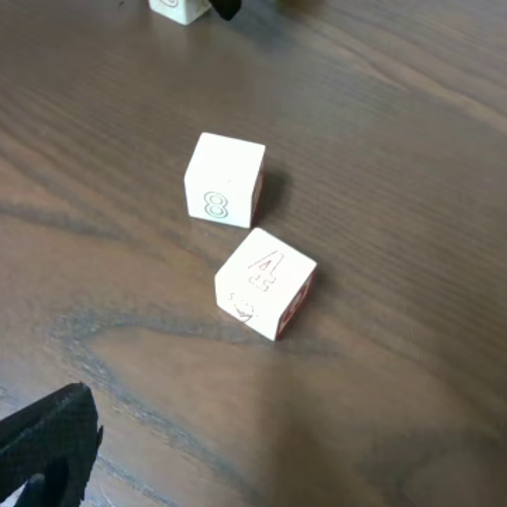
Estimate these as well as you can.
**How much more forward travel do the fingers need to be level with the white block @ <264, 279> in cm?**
8.3 cm

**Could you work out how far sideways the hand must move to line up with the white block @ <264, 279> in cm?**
left by 1.8 cm

